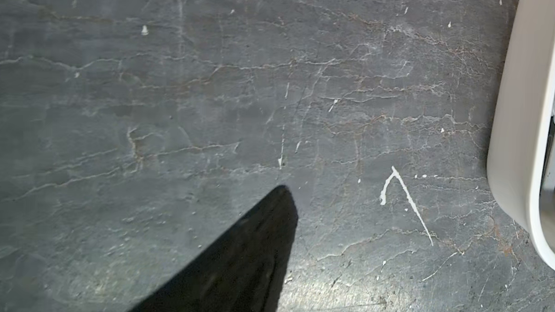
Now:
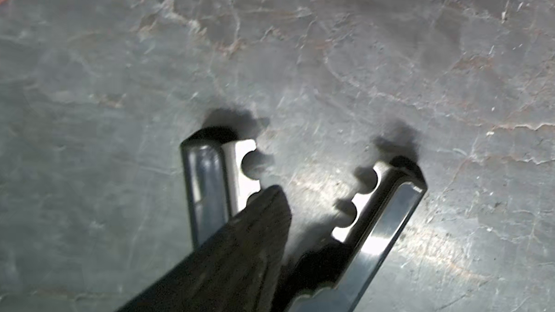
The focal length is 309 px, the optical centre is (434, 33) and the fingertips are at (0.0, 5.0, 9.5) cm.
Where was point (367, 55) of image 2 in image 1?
[108, 264]
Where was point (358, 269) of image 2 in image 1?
out of view
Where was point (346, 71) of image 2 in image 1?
[81, 291]
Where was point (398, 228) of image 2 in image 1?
out of view
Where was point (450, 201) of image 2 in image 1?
out of view
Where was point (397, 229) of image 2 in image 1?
out of view
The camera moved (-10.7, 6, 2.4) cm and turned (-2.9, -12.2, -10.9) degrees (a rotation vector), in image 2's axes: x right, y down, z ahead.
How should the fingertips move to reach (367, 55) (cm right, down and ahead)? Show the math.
Same point in image 1: (108, 264)
Lens distortion: small
Corrected for the turn = (108, 264) rotated by (2.9, 12.2, 10.9) degrees = (202, 157)
Parallax in x = 202 − 367 = -165 px
Pixels from centre = 202 − 434 = -232 px
Depth = (focal length × move right − pixels from centre × move ahead) ÷ parallax = (309 × (-10.7) − (-232) × 2.4) ÷ (-165) = (-3306.3 − (-556.8)) ÷ (-165) = -2749.5 ÷ (-165) = 16.7 cm
Right of the camera = (x − centre x) × depth ÷ focal length = (367 − 434) × 16.7 ÷ 309 = -3.6 cm
Down from the camera = (y − centre y) × depth ÷ focal length = (55 − 33) × 16.7 ÷ 309 = 1.2 cm
From the fingertips = (right, down, depth) − fingertips = (-3.6, 1.2, 16.7) − (0.0, 5.0, 9.5) = (-3.6, -3.8, 7.2) cm
Is that point where the fingertips would close? no
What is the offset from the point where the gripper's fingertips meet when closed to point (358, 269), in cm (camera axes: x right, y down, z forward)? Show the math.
Same point in image 1: out of view, so can't triangulate
Depth by eye ≈ 15.0 cm
Right of the camera ≈ -3.7 cm
Down from the camera ≈ 10.8 cm
From the fingertips = (right, down, depth) − fingertips = (-3.7, 10.8, 15.0) − (0.0, 5.0, 9.5) = (-3.7, 5.8, 5.5) cm
Is that point where the fingertips would close? no
